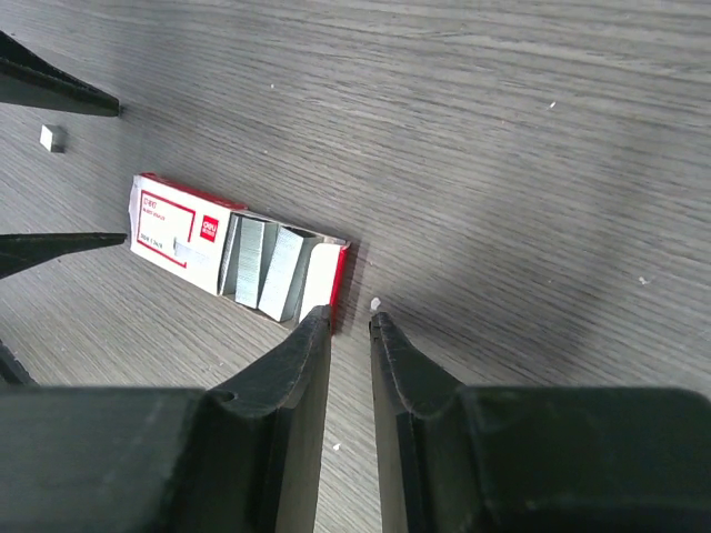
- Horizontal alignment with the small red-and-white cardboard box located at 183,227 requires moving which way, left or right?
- Left.
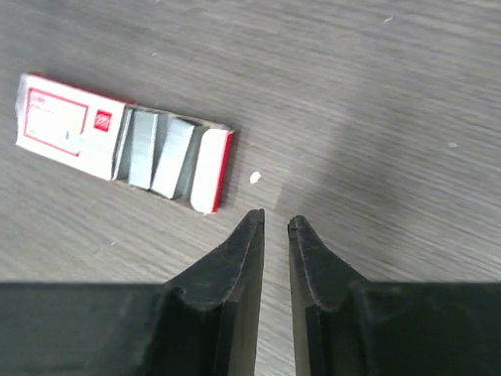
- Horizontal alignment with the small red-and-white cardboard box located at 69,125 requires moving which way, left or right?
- Left.
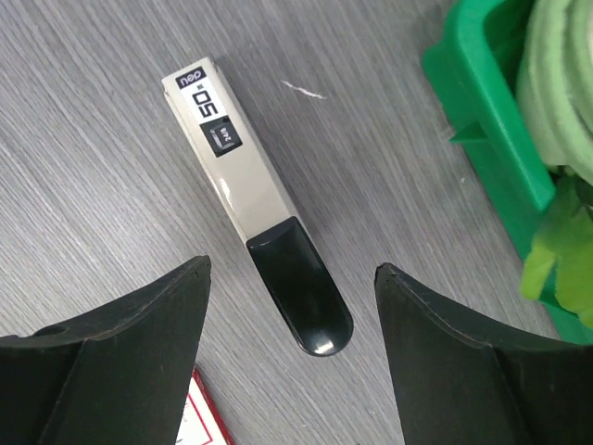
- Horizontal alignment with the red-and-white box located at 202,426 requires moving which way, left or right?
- Left.
